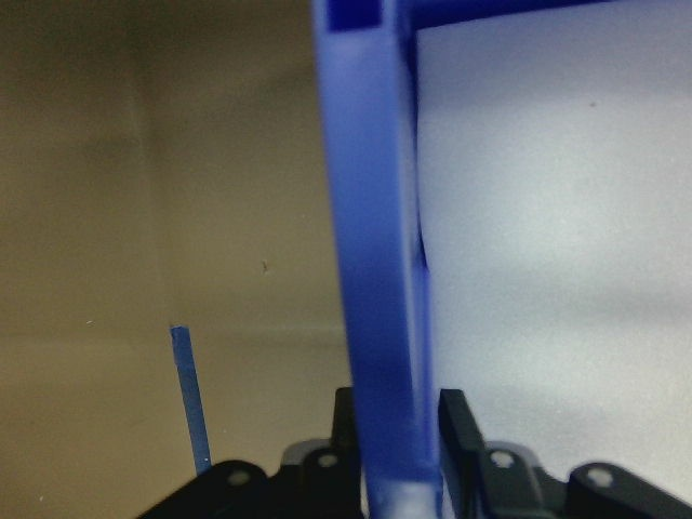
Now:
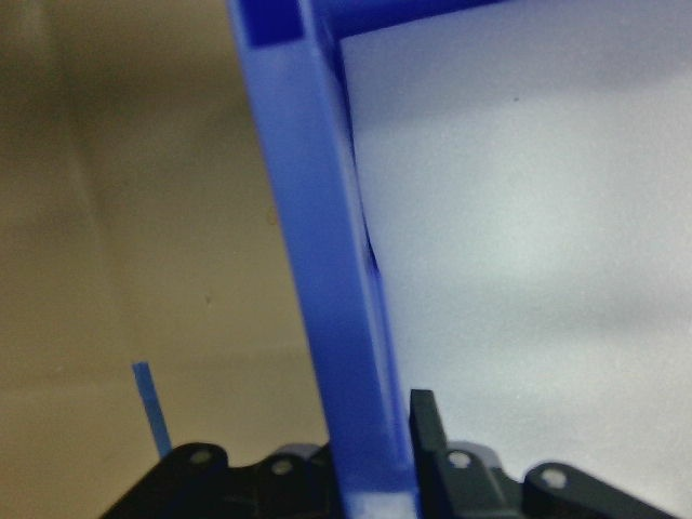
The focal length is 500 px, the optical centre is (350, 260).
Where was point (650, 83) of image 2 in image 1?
out of view
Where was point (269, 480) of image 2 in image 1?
on the gripper
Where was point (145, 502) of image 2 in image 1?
on the gripper
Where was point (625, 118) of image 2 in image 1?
out of view
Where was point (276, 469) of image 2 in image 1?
on the gripper
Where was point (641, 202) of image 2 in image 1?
out of view
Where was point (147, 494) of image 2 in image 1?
on the gripper
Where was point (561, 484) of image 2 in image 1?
on the gripper
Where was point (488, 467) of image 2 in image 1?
on the gripper
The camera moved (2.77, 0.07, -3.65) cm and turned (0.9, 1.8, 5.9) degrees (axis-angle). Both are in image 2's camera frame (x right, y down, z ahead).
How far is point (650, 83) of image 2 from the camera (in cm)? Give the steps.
Same point in image 1: out of view, so can't triangulate
Estimated depth ≈ 20.7 cm
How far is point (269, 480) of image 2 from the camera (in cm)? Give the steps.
Same point in image 1: it moves with the camera, so can't triangulate
Estimated depth ≈ 10.5 cm
